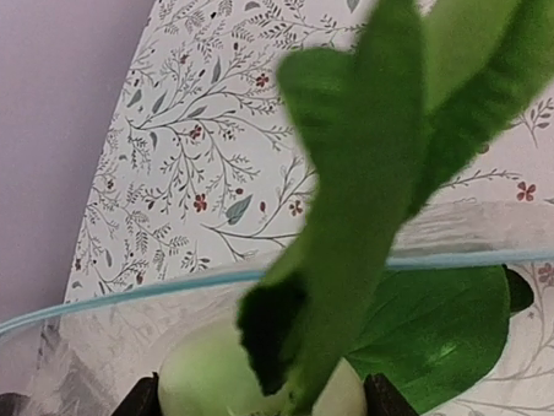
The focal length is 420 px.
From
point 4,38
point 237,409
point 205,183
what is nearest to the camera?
point 237,409

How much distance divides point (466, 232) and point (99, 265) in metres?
0.417

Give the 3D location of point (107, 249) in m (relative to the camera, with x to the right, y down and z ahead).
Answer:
(-0.205, 0.052, 0.477)

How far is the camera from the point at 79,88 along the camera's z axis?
532mm

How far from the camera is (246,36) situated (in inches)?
15.46

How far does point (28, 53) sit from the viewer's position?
0.464m

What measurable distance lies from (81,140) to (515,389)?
0.581 metres

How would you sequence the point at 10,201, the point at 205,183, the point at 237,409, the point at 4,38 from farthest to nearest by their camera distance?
the point at 10,201
the point at 4,38
the point at 205,183
the point at 237,409

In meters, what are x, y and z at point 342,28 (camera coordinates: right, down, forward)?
(0.055, -0.147, 0.321)

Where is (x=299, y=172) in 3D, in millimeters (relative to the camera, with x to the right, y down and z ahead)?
(18, -27, 323)

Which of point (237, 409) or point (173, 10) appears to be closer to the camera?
point (237, 409)

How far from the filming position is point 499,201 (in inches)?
8.92

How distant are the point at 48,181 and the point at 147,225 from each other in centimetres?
20.8

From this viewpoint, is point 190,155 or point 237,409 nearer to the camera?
point 237,409

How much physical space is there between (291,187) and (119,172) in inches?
10.42

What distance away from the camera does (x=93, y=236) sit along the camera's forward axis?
503mm

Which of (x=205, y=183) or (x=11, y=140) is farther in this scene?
(x=11, y=140)

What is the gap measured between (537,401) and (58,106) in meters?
0.610

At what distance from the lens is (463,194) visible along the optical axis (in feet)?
0.794

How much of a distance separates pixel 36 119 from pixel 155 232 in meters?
0.256

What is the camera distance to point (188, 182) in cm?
40.3

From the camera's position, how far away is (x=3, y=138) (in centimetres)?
46.3

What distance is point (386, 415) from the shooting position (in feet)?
0.254
